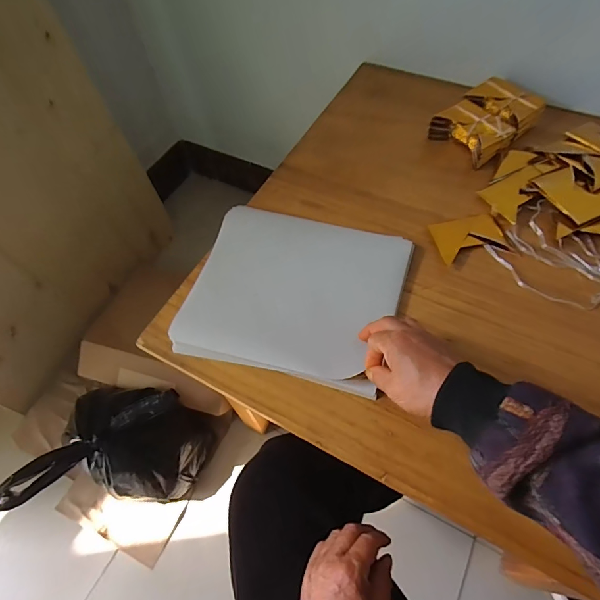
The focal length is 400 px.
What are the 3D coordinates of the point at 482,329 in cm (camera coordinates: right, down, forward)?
(21.3, 3.4, 46.2)

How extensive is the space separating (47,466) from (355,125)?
795 millimetres

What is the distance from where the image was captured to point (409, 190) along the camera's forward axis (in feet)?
1.915

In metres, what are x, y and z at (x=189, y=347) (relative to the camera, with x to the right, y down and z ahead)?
(-0.132, 0.057, 0.470)

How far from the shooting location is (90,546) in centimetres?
75.1

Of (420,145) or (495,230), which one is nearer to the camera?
(495,230)

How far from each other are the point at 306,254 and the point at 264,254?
55 mm

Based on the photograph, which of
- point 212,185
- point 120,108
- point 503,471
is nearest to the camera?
point 503,471

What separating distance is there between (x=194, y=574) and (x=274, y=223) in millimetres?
678

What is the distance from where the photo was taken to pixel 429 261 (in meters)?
0.514

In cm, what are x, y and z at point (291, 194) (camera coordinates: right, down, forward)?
(-1.2, -15.7, 58.7)

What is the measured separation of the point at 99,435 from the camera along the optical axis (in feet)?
2.327

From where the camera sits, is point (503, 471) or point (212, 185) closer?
point (503, 471)

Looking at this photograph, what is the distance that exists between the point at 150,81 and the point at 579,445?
1168mm

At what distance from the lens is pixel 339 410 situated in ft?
1.390

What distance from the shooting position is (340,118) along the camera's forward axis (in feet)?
2.222

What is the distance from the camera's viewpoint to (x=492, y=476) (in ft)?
0.965

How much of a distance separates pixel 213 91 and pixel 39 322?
0.703m

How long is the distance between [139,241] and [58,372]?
0.367 meters

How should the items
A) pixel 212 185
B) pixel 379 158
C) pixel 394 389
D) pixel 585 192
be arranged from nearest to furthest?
pixel 394 389 → pixel 585 192 → pixel 379 158 → pixel 212 185

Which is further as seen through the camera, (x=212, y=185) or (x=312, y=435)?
(x=212, y=185)

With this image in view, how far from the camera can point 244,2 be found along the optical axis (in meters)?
0.767

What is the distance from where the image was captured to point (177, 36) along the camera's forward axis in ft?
2.960
